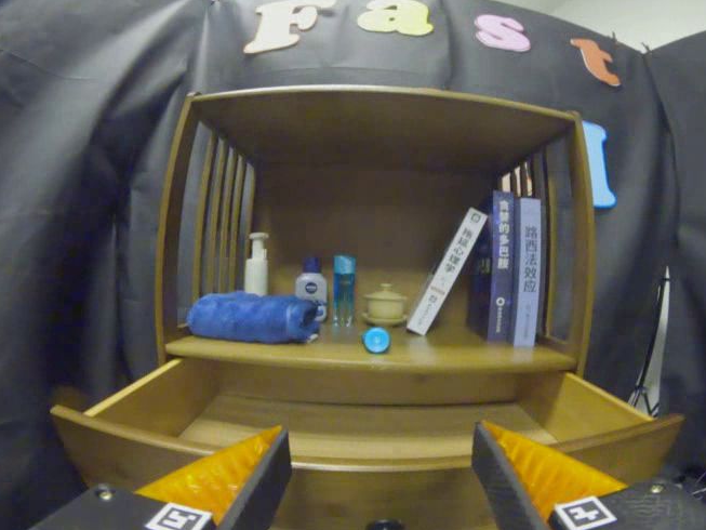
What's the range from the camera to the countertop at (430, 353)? 17.4 inches
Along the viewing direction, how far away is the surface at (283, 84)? 33.7 inches
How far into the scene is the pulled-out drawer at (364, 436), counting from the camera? 15.4 inches
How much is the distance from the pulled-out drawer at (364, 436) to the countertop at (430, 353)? 6.0 inches
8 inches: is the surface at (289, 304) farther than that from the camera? Yes
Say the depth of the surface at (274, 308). 18.0 inches
